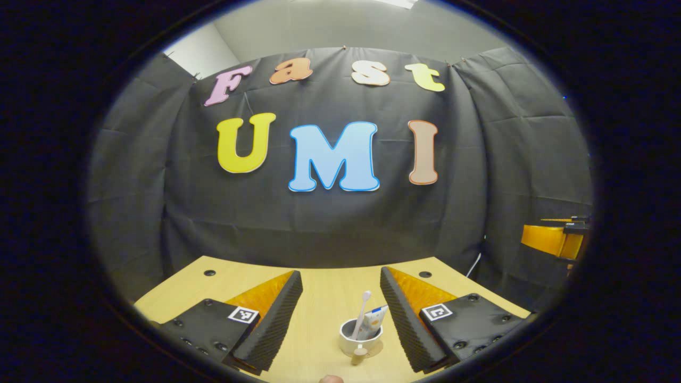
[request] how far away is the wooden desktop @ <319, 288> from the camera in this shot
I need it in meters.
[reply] I'd say 0.550 meters.
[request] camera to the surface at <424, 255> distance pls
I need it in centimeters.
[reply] I'd estimate 67.6 centimeters.
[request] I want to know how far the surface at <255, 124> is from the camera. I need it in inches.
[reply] Maybe 23.7 inches.
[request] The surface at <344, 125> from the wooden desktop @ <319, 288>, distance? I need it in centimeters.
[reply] About 71.8 centimeters.
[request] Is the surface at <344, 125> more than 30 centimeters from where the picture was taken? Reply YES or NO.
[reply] YES
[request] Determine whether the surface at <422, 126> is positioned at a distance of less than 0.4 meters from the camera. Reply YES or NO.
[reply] NO
